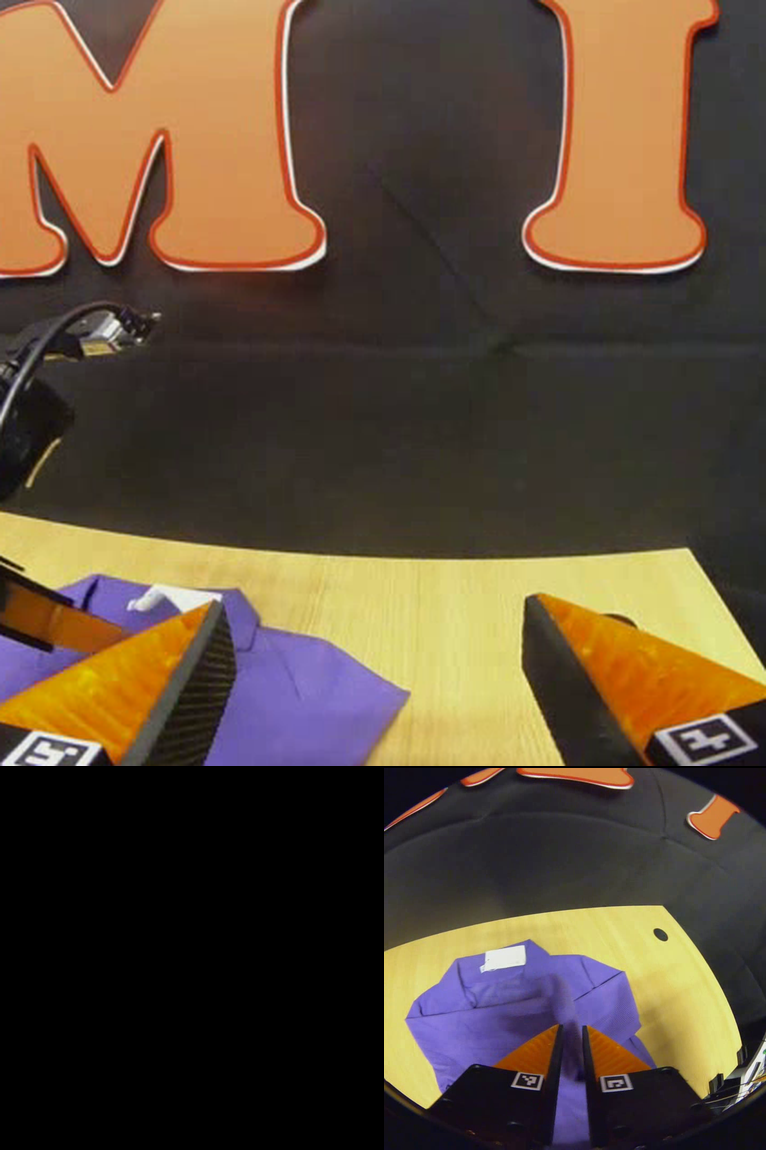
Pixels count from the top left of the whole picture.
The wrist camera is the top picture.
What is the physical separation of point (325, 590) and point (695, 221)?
0.55 m

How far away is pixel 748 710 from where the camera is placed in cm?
7.1

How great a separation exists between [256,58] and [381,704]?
23.30 inches

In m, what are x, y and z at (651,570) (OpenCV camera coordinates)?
(0.312, 0.249, 0.593)

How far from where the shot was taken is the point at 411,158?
1.366 feet

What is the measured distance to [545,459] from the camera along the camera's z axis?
568 mm

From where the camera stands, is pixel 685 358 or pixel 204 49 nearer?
pixel 204 49

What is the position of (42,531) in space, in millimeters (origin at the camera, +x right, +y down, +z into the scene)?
(-454, 231, 662)

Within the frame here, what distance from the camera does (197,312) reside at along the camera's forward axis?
496 mm

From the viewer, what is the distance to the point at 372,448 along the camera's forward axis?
1.869 ft

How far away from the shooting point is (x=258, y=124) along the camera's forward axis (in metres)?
0.40

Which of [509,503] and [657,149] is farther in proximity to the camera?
[509,503]

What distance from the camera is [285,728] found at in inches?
14.82

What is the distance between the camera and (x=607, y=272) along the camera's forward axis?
45.9cm

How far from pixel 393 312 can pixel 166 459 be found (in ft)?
1.02

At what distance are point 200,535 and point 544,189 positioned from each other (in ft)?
1.86

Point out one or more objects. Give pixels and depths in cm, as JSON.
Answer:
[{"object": "shirt", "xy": [283, 728], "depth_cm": 37.6}]
